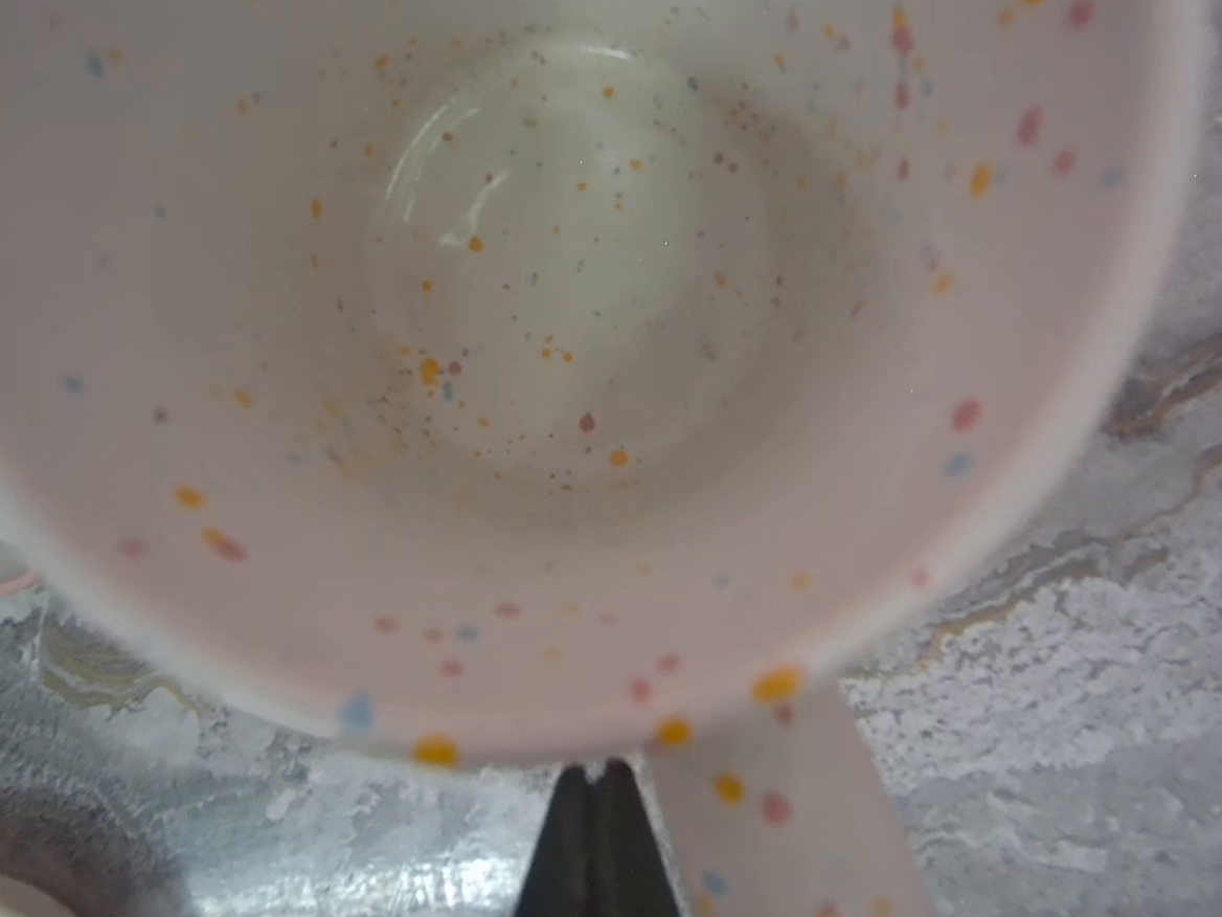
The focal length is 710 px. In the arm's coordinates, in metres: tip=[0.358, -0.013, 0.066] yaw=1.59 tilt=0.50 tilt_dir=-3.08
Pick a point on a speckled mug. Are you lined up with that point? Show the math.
Speckled mug: pixel (505, 225)
Where the gripper would land: (590, 669)
Gap right in the image ≈ -0.015 m
Gap up in the image ≈ 0.083 m
Image right, in the arm's axes = (cos(yaw), sin(yaw)) = (cos(1.59), sin(1.59)) = (-0.019, 1.000)
Image up, in the arm's axes = (-sin(yaw), cos(yaw)) = (-1.000, -0.019)
Move = gap right × image right + gap up × image up = -0.015 × (-0.019, 1.000) + 0.083 × (-1.000, -0.019) = (-0.083, -0.017) m
Goal = tip + move = (0.358, -0.013) + (-0.083, -0.017) = (0.275, -0.030) m
Distance to move = √((-0.083)² + (-0.017)²) = 0.085 m
Lined up (within 0.02 m)? 0.085 ≥ 0.02, so no
